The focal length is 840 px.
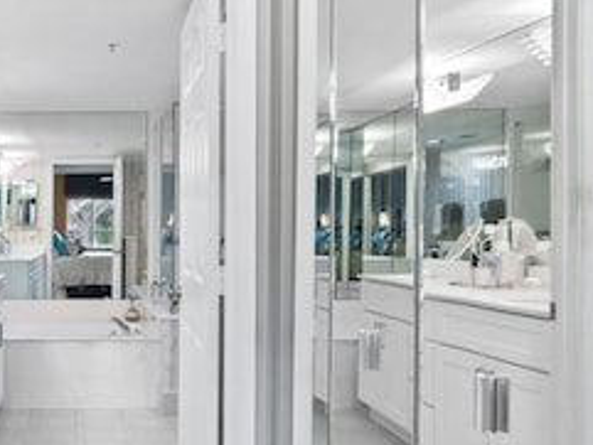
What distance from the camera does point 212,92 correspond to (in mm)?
2653

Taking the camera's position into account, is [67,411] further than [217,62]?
Yes

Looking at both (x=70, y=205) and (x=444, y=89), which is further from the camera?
(x=70, y=205)

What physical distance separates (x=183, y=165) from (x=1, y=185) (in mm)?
5557

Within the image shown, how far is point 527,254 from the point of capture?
110 cm

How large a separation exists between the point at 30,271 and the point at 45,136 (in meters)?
1.36

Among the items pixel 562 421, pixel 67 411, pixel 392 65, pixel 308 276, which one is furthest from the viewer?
pixel 67 411

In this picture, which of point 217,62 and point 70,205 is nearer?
point 217,62

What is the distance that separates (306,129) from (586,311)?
143 centimetres

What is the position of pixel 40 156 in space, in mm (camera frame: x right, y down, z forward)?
(-2756, -732, 8782)

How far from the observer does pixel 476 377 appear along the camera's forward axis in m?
1.29

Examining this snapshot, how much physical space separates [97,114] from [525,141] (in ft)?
22.3

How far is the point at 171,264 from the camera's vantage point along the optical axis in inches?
286

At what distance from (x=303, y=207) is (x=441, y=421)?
0.98 meters

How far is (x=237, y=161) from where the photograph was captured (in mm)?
2478

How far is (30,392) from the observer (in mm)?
5180

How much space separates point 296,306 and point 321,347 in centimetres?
21

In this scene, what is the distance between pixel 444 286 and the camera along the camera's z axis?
1.38 m

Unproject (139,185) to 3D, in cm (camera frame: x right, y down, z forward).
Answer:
(-162, -38, 854)

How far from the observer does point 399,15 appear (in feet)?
5.51

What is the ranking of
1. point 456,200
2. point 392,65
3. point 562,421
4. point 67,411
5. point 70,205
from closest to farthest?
point 562,421 → point 456,200 → point 392,65 → point 67,411 → point 70,205

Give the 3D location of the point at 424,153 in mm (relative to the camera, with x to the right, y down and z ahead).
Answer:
(203, -113, 1498)

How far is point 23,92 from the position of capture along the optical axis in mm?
6474
